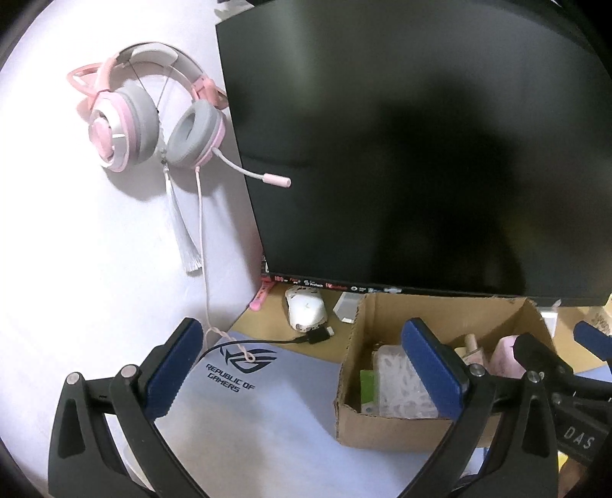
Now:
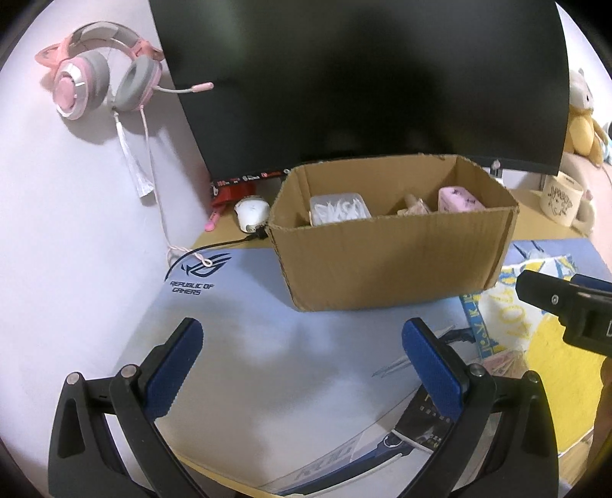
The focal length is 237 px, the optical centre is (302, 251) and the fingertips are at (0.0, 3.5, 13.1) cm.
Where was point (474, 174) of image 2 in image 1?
[536, 326]
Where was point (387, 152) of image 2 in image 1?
[458, 285]
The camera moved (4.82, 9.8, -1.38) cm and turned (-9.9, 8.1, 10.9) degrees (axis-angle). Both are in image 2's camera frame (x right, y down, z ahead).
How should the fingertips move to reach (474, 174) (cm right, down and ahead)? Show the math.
Same point in image 1: (536, 326)
Lens distortion: too large to triangulate
Depth by eye ≈ 22.1 cm
Right of the camera ≈ 20.9 cm
Down from the camera ≈ -9.4 cm
Offset = (right, down, depth) − fingertips = (20.9, -9.4, 22.1) − (0.0, 3.5, 13.1) = (20.9, -12.9, 9.0) cm
Between the fingers? no
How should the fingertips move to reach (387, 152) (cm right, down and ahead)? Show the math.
Same point in image 1: (458, 285)
Lens distortion: too large to triangulate
Depth by eye ≈ 27.6 cm
Right of the camera ≈ 11.1 cm
Down from the camera ≈ -12.9 cm
Offset = (right, down, depth) − fingertips = (11.1, -12.9, 27.6) − (0.0, 3.5, 13.1) = (11.1, -16.4, 14.5) cm
Between the fingers? no
